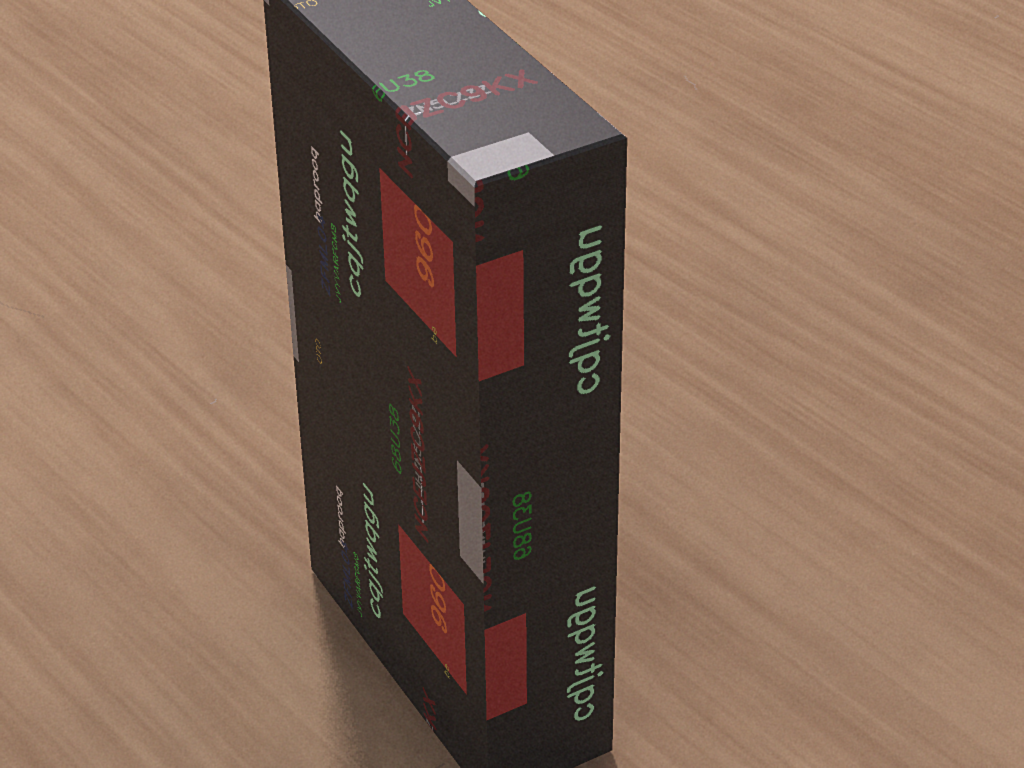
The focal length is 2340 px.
Need depth of point (482, 154) from the camera. A rough figure will do. Answer: 46 cm.
Let me know the depth of point (196, 491). A rough figure will do. Answer: 66 cm.
What depth would a depth sensor at the camera report for point (830, 614)? A rough figure will do. Answer: 61 cm.
Give me the depth of point (518, 727). A rough figure will do. Answer: 55 cm.
What's the camera depth reading for point (538, 495)? A rough figure will do. Answer: 51 cm.
Tell me the distance between the camera and point (144, 213). A rough figure will do. Answer: 77 cm.
how far is it point (482, 154) to point (830, 614)
A rough figure will do. Answer: 21 cm.
how far point (538, 495) from point (144, 213)
A rough figure will do. Answer: 30 cm.
